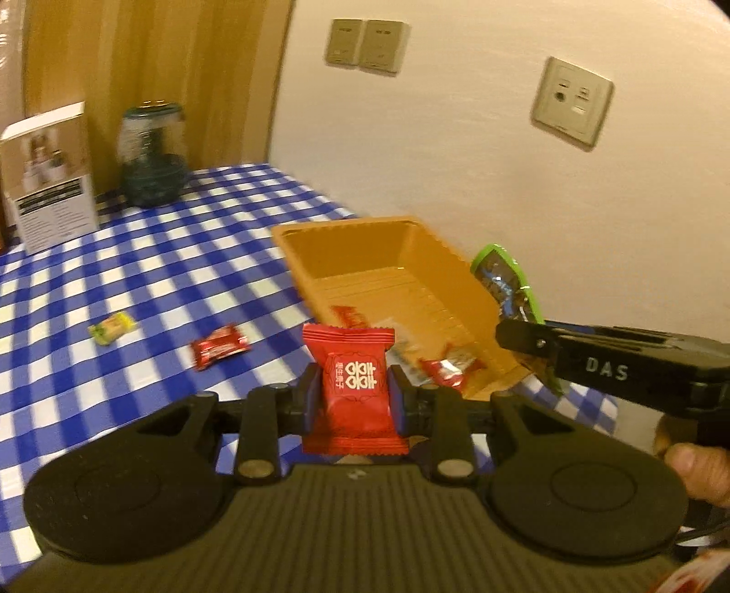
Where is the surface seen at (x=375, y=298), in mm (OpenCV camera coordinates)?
(25, 13, 410)

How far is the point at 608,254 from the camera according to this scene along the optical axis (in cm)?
31.2

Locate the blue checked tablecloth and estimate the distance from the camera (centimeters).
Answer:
[183, 256], 40.2 centimeters

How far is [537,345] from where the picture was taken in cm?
16.5

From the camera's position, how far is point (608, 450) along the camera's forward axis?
0.176 ft

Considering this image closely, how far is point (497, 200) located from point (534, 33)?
9.01 inches

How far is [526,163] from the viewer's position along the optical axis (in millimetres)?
356

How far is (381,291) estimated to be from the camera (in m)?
0.423

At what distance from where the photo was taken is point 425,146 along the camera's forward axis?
1.471 ft

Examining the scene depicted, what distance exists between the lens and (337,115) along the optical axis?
544 millimetres

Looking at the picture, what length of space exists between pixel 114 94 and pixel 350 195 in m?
0.470

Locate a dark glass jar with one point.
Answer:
(153, 155)

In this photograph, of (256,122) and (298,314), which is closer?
(298,314)

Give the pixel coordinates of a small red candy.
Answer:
(220, 347)

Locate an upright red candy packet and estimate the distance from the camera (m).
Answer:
(354, 392), 0.141 m

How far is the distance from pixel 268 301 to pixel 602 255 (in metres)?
0.389

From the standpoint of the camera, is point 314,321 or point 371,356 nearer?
point 371,356

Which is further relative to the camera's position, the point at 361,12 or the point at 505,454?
the point at 361,12

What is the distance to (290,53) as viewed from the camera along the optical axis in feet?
1.878

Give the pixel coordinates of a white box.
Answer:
(50, 178)

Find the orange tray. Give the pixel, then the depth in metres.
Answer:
(411,278), 0.456 metres

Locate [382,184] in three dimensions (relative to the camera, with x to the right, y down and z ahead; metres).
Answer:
(0.043, -0.165, 0.524)

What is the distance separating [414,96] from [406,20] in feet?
0.425
